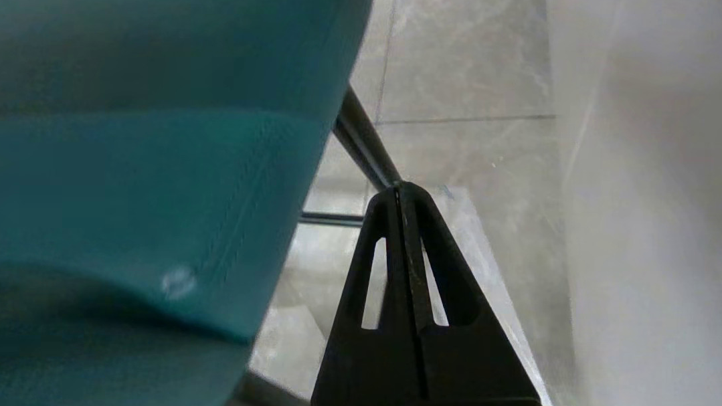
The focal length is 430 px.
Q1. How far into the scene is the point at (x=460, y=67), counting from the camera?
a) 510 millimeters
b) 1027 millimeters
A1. b

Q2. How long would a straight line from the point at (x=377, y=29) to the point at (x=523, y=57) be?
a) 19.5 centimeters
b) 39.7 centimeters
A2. b

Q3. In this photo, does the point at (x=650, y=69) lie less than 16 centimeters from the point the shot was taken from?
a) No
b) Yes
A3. a

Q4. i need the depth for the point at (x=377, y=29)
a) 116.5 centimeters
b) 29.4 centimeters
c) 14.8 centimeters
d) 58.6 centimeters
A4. a

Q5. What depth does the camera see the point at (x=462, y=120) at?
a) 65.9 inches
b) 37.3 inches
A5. b

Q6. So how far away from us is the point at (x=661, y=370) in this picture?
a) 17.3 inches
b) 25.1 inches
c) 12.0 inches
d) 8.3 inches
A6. c

